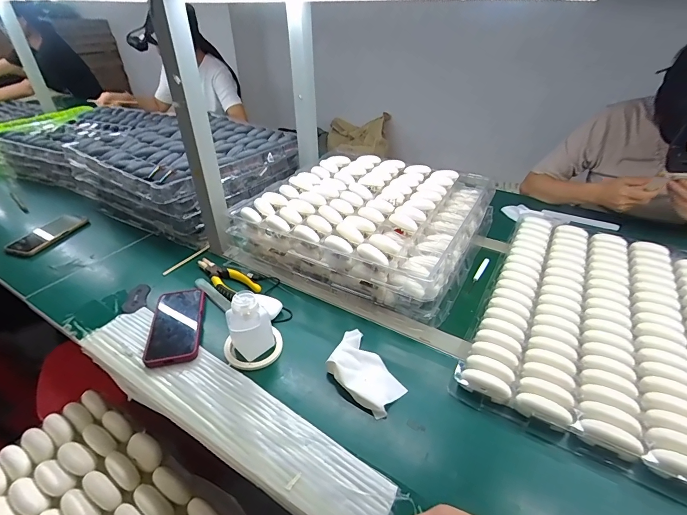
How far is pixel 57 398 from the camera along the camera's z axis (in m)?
0.84

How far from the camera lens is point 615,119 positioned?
840 millimetres

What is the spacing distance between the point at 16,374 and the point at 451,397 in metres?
1.28

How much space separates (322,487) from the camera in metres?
0.42

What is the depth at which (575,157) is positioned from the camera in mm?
955

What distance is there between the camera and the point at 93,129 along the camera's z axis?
120.8 cm

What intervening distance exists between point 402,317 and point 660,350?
1.286 ft

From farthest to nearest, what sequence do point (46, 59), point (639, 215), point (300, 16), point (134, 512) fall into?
point (46, 59)
point (639, 215)
point (300, 16)
point (134, 512)

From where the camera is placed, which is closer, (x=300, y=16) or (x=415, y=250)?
(x=415, y=250)

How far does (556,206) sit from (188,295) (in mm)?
926

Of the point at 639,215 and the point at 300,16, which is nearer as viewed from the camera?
the point at 300,16

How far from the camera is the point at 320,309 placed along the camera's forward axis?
0.68 m

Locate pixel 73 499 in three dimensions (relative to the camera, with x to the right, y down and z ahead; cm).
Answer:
(-38.1, 34.2, 50.8)

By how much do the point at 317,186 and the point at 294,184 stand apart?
5.6 centimetres

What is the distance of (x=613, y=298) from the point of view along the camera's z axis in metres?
0.65

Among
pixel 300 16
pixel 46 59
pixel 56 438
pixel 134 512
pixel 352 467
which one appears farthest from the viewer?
pixel 46 59

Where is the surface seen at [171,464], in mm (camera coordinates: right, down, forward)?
(-267, 322, 560)

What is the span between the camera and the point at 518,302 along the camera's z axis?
0.64m

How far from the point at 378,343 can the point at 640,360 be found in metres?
0.39

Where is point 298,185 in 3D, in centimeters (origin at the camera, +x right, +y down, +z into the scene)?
(-10.6, -17.1, 85.1)

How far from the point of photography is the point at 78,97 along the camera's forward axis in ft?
6.59

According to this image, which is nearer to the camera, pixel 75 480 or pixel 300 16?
pixel 75 480

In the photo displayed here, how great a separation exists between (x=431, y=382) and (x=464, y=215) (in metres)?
0.40
